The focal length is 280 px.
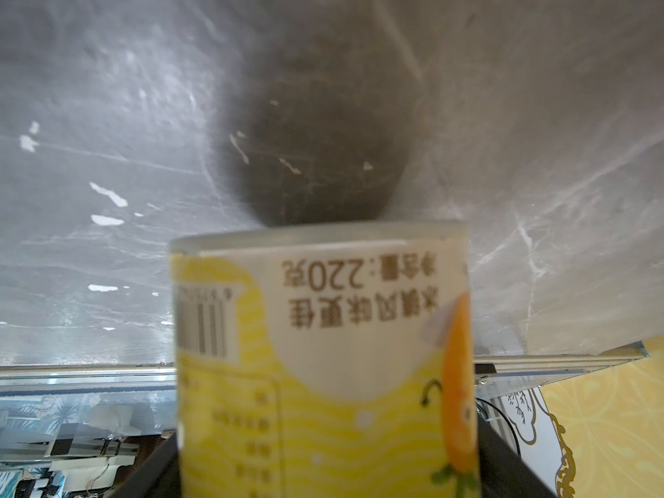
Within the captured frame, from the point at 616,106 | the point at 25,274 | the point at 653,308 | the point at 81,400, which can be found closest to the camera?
the point at 616,106

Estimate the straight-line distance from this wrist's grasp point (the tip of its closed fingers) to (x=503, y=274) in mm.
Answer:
121

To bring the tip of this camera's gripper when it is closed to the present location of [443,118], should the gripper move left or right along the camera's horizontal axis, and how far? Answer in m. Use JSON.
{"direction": "right", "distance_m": 0.032}

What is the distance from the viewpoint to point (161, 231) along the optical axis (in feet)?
0.354

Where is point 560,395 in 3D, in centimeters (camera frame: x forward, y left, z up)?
(47.0, -38.3, -22.9)

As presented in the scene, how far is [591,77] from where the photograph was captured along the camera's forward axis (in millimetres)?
75

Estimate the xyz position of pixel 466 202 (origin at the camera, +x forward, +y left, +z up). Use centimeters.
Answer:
(11.0, -5.2, 1.7)

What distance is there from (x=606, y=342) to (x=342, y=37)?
0.391 m

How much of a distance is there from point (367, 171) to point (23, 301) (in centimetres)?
18.6

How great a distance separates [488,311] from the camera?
20.0 centimetres

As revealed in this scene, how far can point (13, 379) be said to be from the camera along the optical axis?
0.234m

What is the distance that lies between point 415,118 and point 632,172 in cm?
9.0

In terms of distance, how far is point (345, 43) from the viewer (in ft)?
0.208

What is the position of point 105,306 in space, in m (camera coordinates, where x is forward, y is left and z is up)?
(0.153, 0.125, -0.029)

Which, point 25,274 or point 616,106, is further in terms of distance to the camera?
point 25,274

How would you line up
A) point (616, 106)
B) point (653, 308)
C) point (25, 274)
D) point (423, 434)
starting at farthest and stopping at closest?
point (653, 308), point (25, 274), point (616, 106), point (423, 434)

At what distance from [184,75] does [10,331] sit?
0.210m

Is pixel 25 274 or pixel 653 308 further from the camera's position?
pixel 653 308

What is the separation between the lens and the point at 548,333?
9.90 inches

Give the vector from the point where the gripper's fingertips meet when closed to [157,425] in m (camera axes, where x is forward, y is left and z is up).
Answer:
(0.440, 0.336, -0.267)

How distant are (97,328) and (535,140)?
24.1 centimetres

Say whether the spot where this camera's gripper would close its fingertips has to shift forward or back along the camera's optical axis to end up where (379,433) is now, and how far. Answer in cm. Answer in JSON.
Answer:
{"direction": "back", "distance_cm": 4.2}

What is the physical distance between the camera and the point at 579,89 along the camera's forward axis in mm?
77

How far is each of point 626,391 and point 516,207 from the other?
18.41 inches

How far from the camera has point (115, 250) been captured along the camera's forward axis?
115mm

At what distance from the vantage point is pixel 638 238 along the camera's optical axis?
14.0 cm
